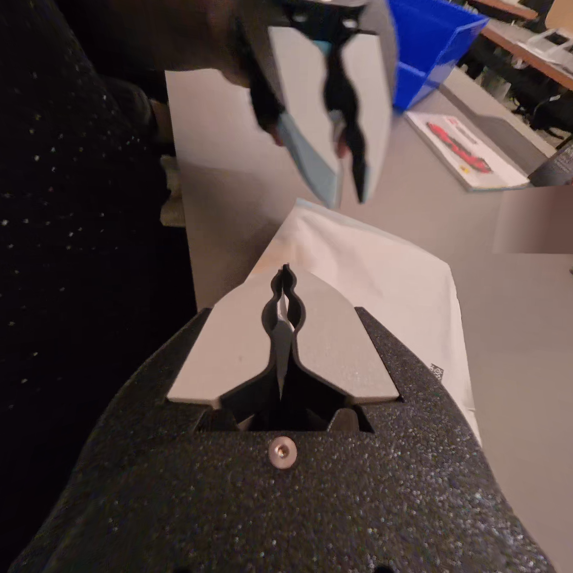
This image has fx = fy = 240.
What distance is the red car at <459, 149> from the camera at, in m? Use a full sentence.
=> The distance from the camera to the red car at <459, 149> is 0.40m.
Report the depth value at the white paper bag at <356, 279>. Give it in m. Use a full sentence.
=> From the look of it, the white paper bag at <356, 279> is 0.20m from the camera.
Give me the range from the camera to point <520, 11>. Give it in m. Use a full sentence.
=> The estimated depth of point <520, 11> from the camera is 1.68m.
